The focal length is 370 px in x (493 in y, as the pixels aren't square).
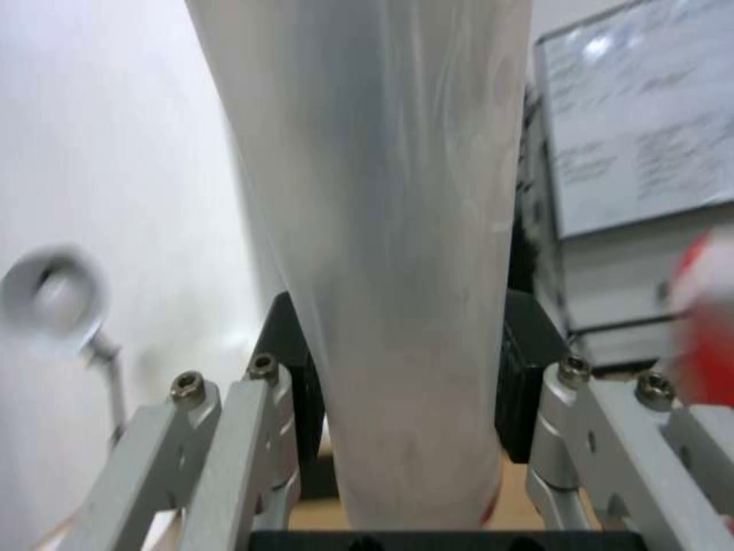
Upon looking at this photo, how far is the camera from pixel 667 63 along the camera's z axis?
6.179ft

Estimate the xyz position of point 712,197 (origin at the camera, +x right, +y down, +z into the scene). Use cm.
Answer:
(179.8, -31.0, 191.6)

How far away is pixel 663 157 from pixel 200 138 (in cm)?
224.9

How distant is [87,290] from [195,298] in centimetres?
25.8

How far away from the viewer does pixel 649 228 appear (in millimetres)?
2198

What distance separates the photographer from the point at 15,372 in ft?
3.413

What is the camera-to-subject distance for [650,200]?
1991 millimetres

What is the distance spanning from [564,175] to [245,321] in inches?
77.15

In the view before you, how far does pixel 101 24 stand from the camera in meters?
0.783

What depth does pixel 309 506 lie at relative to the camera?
2.133ft

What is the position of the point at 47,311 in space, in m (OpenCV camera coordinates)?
(-0.476, 0.040, 0.545)

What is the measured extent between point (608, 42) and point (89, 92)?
2.306 m

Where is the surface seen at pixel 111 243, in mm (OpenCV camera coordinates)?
(-604, -57, 864)

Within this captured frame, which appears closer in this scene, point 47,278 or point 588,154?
point 47,278

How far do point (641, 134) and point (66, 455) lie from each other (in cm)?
264.6

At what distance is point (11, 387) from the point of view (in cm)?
105.3

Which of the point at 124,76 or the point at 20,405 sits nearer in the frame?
the point at 124,76

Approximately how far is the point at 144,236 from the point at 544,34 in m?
2.158

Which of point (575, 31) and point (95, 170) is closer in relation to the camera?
point (95, 170)

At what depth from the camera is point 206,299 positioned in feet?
2.632

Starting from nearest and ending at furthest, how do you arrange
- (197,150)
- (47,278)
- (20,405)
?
(47,278) → (197,150) → (20,405)

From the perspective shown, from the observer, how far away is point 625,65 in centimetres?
194.0

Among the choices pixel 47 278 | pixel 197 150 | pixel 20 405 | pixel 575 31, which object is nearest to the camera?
pixel 47 278
